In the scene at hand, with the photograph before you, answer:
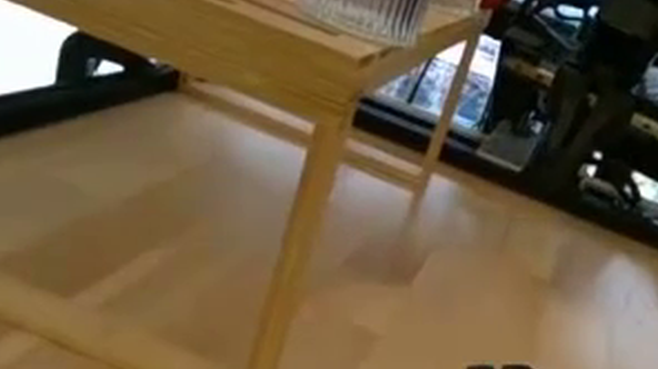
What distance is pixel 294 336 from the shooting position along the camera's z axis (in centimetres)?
39.3

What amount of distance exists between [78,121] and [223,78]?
0.337m

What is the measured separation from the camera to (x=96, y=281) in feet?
1.292

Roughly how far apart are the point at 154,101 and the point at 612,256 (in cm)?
43.6

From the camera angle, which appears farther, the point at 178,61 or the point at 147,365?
the point at 147,365

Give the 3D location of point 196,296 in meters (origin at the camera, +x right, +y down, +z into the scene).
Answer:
(-0.071, 0.062, 0.404)

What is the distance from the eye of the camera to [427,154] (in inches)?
27.53

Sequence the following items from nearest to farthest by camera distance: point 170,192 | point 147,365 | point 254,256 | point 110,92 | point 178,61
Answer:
point 178,61, point 147,365, point 254,256, point 170,192, point 110,92

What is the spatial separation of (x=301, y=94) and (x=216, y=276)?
0.624ft

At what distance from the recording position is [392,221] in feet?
1.876

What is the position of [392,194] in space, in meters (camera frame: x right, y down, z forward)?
(0.056, 0.009, 0.627)

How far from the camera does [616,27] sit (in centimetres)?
59.7

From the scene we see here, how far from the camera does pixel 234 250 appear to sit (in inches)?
18.19

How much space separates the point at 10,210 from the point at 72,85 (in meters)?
0.187

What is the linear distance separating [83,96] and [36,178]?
13.7cm

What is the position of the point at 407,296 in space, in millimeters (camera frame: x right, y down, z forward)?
(52, 74, 467)

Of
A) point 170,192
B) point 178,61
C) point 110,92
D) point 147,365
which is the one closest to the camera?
point 178,61

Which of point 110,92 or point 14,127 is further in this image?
point 110,92

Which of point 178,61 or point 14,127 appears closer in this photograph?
point 178,61

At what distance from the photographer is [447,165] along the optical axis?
74.5 cm

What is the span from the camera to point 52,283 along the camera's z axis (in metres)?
0.382

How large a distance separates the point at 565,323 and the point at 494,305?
56 mm

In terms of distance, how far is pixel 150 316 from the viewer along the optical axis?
1.233 ft
